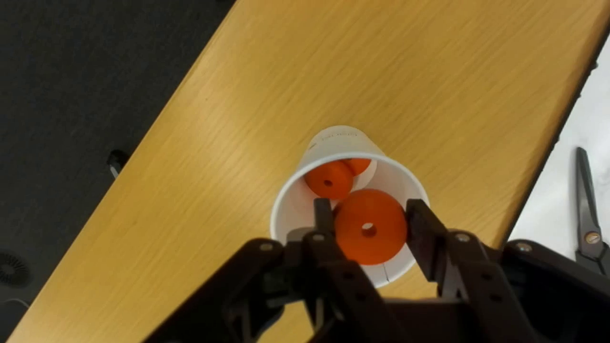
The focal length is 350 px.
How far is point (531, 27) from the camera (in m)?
0.246
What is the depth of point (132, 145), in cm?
138.7
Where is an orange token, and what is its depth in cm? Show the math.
Pixel: (369, 213)
Endpoints: (370, 189), (370, 264)
Apparent size = 264 - 189 = 75 px
True size ≈ 3.6 cm
Distance from the camera = focal length * true size / apparent size = 350 * 3.6 / 75 = 16.8 cm
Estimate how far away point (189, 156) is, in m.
0.298
